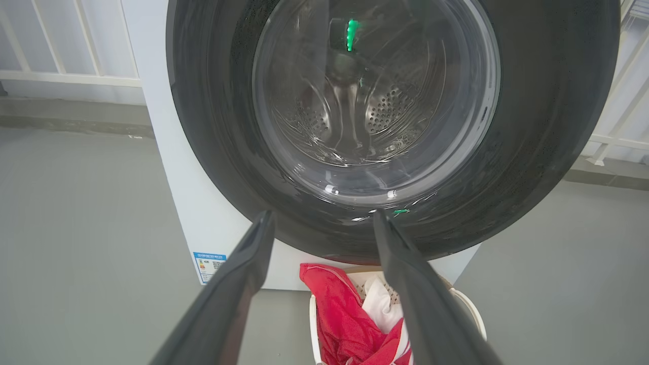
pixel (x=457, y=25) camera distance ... 12 inches.
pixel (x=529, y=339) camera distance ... 24 inches.
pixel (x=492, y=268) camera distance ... 32 inches.
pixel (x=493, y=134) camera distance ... 14 inches.
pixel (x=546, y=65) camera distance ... 11 inches.
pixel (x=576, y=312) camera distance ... 28 inches.
